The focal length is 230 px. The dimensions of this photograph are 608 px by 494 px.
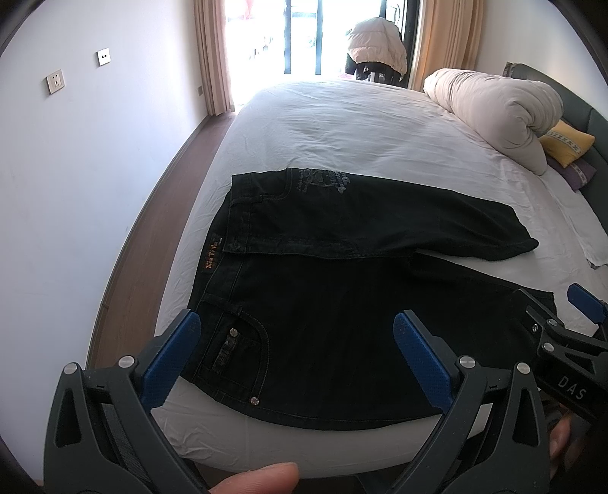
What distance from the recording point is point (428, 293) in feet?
1.060

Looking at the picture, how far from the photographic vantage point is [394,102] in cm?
101.7

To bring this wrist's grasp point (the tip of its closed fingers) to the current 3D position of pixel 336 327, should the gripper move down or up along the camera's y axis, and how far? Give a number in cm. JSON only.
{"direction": "down", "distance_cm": 7.0}

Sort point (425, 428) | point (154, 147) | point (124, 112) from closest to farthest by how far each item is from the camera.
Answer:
point (425, 428), point (124, 112), point (154, 147)

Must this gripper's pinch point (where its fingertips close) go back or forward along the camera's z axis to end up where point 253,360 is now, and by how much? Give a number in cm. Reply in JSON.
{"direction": "forward", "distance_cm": 13.7}

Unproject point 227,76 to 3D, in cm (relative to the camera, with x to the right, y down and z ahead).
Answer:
(-79.0, -185.6, 194.1)

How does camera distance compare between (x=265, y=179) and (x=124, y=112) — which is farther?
(x=124, y=112)

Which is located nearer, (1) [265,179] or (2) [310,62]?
(1) [265,179]

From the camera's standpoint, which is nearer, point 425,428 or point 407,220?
point 425,428

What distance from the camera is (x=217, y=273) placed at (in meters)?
0.340

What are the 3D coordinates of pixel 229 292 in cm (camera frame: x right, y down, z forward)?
(-10.3, 6.1, 32.4)

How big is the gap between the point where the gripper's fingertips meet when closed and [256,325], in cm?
18.8

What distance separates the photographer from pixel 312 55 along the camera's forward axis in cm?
205.0

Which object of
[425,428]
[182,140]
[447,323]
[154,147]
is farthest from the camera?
[182,140]

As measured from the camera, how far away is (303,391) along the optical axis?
249 millimetres

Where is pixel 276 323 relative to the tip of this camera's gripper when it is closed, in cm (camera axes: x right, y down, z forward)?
(-3.3, 6.3, 17.0)

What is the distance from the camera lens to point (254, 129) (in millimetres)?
706

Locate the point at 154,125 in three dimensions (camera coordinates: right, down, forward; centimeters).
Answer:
(-103.8, -87.9, 125.5)

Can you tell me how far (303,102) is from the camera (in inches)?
35.48

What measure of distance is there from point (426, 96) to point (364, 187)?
4.946 feet

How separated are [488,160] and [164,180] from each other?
2036 mm

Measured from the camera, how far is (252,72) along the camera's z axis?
7.343 ft

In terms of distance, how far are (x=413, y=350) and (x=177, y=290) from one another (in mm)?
362

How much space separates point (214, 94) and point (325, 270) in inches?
103.17

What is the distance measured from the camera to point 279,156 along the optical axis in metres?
0.592

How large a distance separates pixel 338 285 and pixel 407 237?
0.150 meters

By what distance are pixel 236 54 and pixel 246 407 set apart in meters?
3.070
